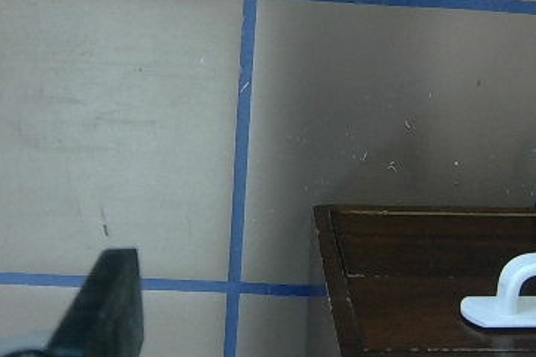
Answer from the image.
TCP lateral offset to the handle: Right by 0.10 m
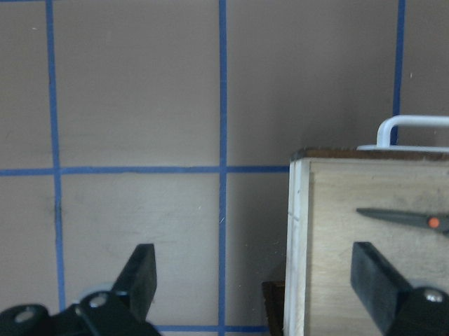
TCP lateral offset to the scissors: Right by 0.20 m
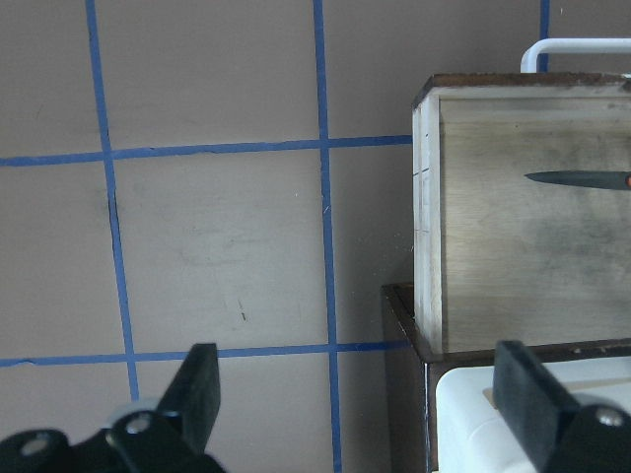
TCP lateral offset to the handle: Right by 0.16 m
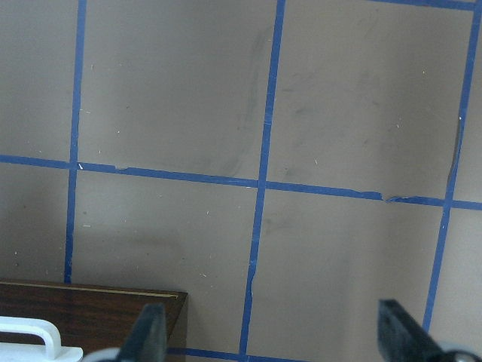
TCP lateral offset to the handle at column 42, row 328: Left by 0.18 m
